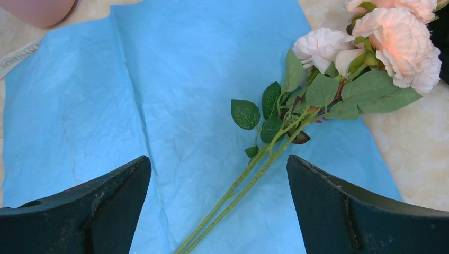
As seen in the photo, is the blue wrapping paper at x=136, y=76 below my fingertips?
no
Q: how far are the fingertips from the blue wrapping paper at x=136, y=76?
about 26.2 centimetres
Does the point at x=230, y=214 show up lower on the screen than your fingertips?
yes
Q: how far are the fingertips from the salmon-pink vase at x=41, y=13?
about 44.9 centimetres
